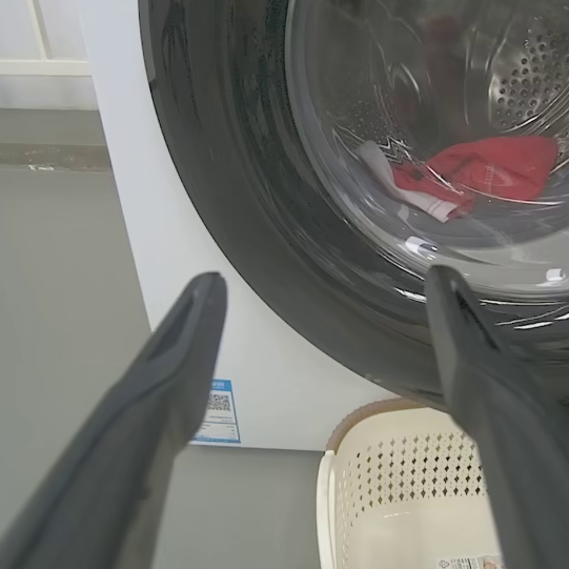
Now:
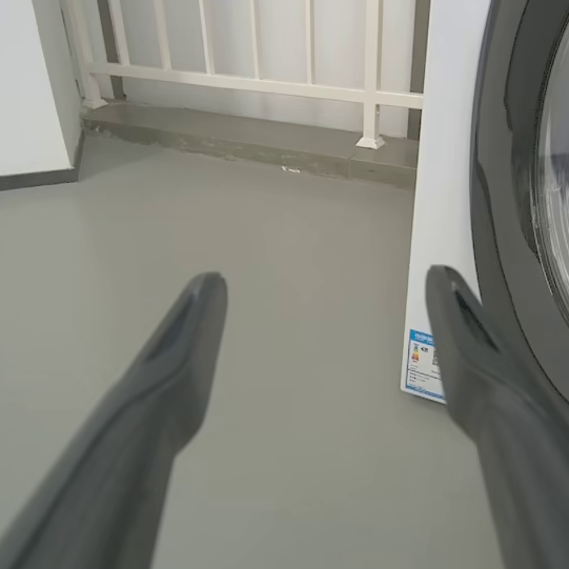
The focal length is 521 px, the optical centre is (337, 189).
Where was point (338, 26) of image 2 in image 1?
out of view
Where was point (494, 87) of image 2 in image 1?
[174, 55]
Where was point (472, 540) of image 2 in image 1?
out of view
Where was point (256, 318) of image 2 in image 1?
out of view
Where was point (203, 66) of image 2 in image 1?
out of view
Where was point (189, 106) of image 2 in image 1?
out of view
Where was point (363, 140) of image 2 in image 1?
hidden
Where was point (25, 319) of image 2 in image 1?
out of view
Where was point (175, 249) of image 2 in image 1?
out of view
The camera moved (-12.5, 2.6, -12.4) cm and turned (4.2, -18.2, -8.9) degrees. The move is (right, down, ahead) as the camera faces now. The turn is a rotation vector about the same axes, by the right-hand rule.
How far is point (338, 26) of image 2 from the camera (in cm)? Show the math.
In image 1: out of view, so can't triangulate
Depth ~ 126.1 cm
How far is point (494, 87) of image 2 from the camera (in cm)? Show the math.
In image 1: (174, 55)
Lens distortion: small
Corrected for the turn = (174, 55) rotated by (-4.2, 18.2, 8.9) degrees = (363, 90)
Parallax in x = 363 - 494 = -131 px
Pixels from centre = 363 - 337 = 26 px
Depth = (focal length * move right - pixels from centre * move ahead) / parallax = (521 * (-12.5) - 26 * (-12.4)) / (-131) = (-6512.5 - (-322.4)) / (-131) = -6190.1 / (-131) = 47.3 cm
